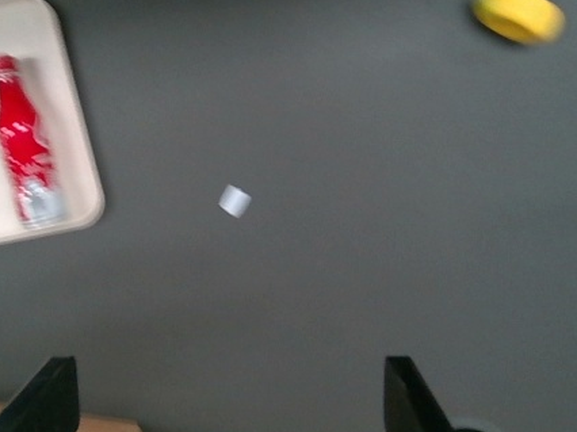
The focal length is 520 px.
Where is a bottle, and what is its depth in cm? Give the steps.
Pixel: (25, 145)
Endpoints: (2, 54), (44, 225)
Apparent span = sqrt((44 - 2)^2 + (225 - 54)^2) = 176 px
Real span: about 19.7 cm
Distance = focal length * real span / apparent span = 520 * 19.7 / 176 = 58.2 cm
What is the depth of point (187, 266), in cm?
63.0
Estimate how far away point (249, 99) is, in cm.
60.3
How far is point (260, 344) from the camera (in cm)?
64.8
